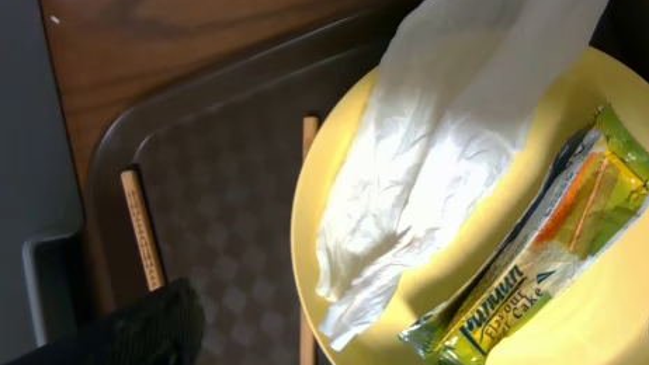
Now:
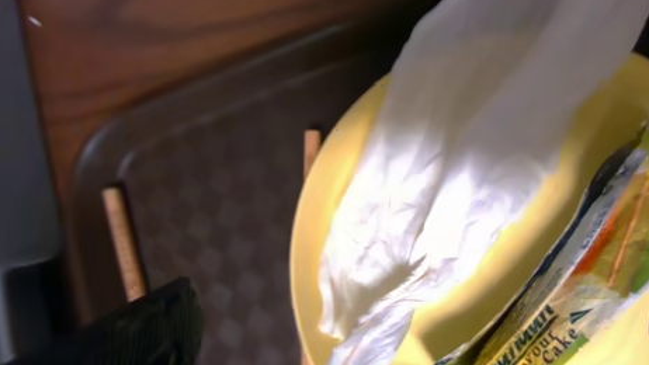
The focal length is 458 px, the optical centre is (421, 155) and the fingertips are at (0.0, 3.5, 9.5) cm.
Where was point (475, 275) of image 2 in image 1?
[454, 242]
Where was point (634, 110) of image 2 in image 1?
[591, 96]
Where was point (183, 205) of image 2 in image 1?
[193, 186]
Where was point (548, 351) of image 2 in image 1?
[517, 308]
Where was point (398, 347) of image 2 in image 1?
[386, 305]
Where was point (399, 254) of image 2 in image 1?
[387, 226]
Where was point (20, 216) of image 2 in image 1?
[46, 196]
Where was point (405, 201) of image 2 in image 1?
[392, 179]
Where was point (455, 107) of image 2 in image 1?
[438, 94]
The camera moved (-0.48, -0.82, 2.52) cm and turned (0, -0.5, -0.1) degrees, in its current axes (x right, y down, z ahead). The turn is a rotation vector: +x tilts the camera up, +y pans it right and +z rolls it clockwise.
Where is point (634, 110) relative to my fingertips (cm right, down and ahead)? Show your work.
Same point in image 1: (591, 96)
Lens distortion: small
With the camera's turn undone = (591, 96) rotated by (0, 0.5, 0.1) degrees = (596, 96)
Parallax in x = 596 - 634 = -38 px
Pixels from centre = 596 - 421 = 175 px
Depth = (focal length * move right - pixels from centre * move ahead) / parallax = (458 * (-0.48) - 175 * 2.52) / (-38) = (-219.84 - 441) / (-38) = -660.84 / (-38) = 17.4 cm
Right of the camera = (x - centre x) * depth / focal length = (634 - 421) * 17.4 / 458 = 8.1 cm
Down from the camera = (y - centre y) * depth / focal length = (110 - 155) * 17.4 / 458 = -1.7 cm
From the fingertips = (right, down, depth) - fingertips = (8.1, -1.7, 17.4) - (0.0, 3.5, 9.5) = (8.1, -5.2, 7.9) cm
Between the fingers? no
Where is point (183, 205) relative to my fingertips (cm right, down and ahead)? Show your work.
Same point in image 1: (193, 186)
Lens distortion: small
With the camera's turn undone = (193, 186) rotated by (0, 0.5, 0.1) degrees = (198, 185)
Parallax in y = 185 - 205 = -20 px
Pixels from centre = 185 - 155 = 30 px
Depth = (focal length * move down - pixels from centre * move ahead) / parallax = (458 * (-0.82) - 30 * 2.52) / (-20) = (-375.56 - 75.6) / (-20) = -451.16 / (-20) = 22.6 cm
Right of the camera ~ -11.9 cm
Down from the camera ~ 2.5 cm
From the fingertips = (right, down, depth) - fingertips = (-11.9, 2.5, 22.6) - (0.0, 3.5, 9.5) = (-11.9, -1.0, 13.1) cm
Between the fingers? no
